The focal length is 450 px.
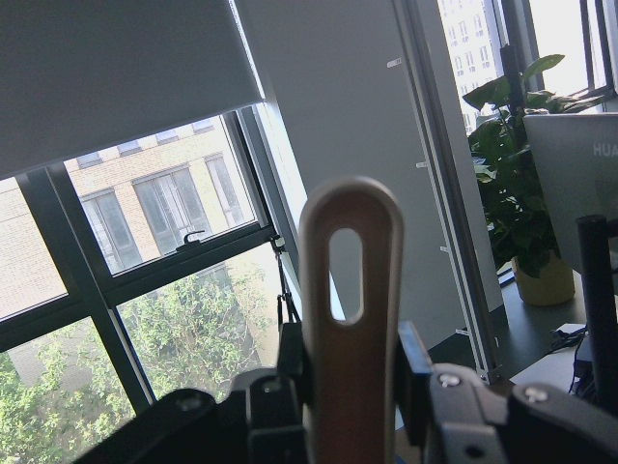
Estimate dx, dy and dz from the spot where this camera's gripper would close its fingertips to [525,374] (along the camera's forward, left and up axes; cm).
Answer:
(69.9, -38.7, -23.5)

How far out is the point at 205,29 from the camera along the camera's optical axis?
5.376 feet

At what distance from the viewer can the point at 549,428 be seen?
9.5cm

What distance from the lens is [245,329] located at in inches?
83.99

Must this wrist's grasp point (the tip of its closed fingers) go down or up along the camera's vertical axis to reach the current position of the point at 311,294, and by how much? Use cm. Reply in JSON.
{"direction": "up", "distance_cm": 2.0}

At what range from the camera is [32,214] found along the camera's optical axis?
170.4 centimetres

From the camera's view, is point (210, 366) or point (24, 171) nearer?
point (24, 171)

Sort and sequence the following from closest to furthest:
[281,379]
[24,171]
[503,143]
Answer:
[281,379], [24,171], [503,143]

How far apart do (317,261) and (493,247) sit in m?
2.345

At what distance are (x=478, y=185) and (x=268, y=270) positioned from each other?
1.136 m

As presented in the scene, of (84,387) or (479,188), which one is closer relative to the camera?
(84,387)

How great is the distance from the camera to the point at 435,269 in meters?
2.111

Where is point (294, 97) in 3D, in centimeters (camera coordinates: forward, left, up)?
(174.3, 8.7, 51.7)

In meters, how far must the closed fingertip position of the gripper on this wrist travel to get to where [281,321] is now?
2.005

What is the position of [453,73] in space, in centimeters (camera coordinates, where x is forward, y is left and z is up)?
(203.0, -61.6, 70.7)

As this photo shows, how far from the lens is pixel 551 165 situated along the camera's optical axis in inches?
31.83

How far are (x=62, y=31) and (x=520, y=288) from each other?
232.9 centimetres

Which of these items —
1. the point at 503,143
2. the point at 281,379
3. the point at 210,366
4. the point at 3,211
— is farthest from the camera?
the point at 503,143

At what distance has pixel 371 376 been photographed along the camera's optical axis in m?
0.139

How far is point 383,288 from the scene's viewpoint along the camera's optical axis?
0.438 feet

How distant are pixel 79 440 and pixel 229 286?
888 mm

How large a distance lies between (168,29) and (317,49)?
1.802 ft

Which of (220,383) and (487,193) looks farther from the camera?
(487,193)

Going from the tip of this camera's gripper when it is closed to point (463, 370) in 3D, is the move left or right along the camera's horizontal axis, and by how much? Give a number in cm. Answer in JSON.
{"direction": "right", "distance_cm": 2.5}

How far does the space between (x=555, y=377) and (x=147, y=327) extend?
163.7 cm

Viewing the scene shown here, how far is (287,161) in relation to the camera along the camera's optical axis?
1848 mm

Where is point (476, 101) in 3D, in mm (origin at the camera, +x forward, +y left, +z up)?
(2159, -766, 622)
